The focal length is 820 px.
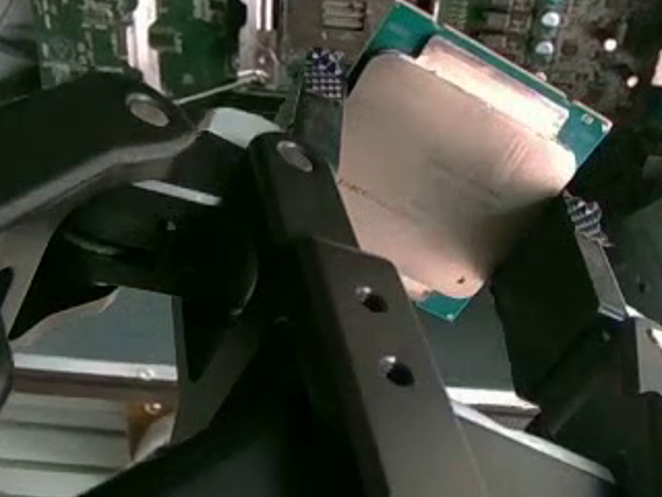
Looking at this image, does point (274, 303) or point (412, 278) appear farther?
point (412, 278)

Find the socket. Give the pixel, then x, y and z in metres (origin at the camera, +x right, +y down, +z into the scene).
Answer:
[332, 1], at (0.001, -0.111, 0.365)

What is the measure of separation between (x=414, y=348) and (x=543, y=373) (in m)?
0.053

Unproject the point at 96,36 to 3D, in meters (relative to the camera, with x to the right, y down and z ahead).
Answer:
(-0.109, -0.099, 0.386)

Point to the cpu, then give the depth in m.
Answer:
(468, 158), 0.140 m

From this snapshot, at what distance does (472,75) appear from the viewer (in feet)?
0.443

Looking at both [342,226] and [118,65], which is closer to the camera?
[342,226]

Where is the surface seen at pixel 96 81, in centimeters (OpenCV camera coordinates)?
(-3.0, -2.1, 10.6)

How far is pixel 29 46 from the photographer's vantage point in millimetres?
406

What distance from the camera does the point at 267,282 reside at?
0.310ft

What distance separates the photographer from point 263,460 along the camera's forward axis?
0.072 metres

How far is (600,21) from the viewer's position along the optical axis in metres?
0.364

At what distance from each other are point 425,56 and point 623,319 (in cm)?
5.2

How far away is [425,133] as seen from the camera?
13.9cm

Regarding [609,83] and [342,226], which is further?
[609,83]

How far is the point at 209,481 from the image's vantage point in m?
0.068

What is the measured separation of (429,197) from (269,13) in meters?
0.247

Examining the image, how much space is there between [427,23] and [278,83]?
264mm

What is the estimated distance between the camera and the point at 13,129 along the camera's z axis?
0.092 meters
